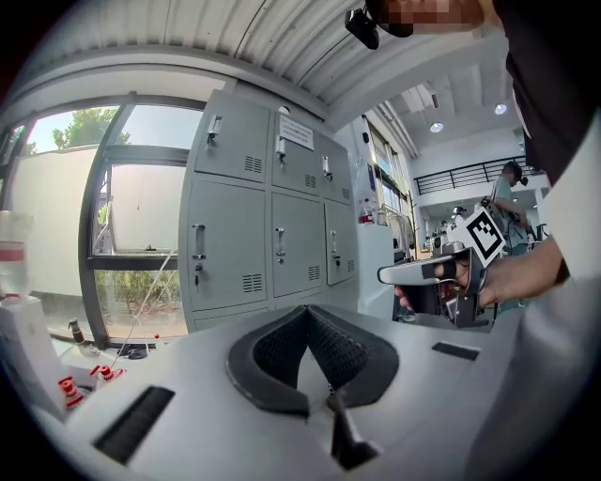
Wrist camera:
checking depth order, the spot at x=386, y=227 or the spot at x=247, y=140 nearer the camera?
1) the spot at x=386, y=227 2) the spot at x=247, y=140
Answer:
2
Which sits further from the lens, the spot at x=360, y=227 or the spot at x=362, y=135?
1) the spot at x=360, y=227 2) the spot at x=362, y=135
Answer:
2
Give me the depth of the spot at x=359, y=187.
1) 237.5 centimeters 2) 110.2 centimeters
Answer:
2
